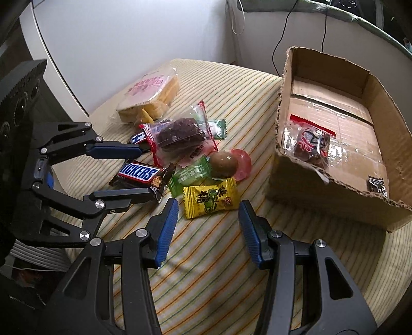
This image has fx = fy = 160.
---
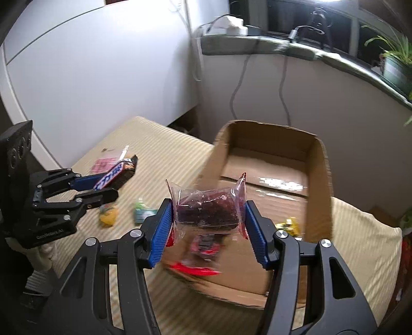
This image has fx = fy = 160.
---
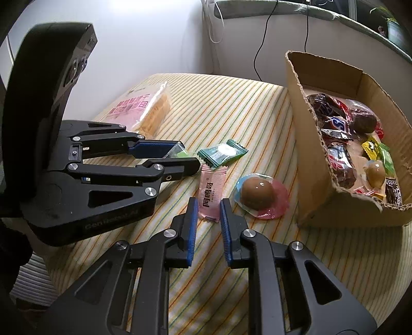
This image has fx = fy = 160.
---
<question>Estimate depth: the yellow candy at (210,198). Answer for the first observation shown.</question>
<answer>~0.130 m</answer>
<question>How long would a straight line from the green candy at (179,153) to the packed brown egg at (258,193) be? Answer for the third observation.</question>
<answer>~0.086 m</answer>
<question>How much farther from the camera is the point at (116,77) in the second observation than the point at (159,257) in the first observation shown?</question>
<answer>0.299 m</answer>
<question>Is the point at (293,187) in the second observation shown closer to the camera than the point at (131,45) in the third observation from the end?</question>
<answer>yes</answer>
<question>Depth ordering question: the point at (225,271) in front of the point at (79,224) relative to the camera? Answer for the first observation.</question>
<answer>yes</answer>
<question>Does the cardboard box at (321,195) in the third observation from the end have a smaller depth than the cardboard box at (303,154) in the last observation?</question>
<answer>yes</answer>
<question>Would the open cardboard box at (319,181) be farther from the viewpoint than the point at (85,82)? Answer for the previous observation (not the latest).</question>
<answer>no</answer>
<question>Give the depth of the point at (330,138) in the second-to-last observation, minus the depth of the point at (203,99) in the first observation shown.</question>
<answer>0.174 m</answer>
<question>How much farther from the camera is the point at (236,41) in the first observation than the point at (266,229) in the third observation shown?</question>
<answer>0.404 m</answer>
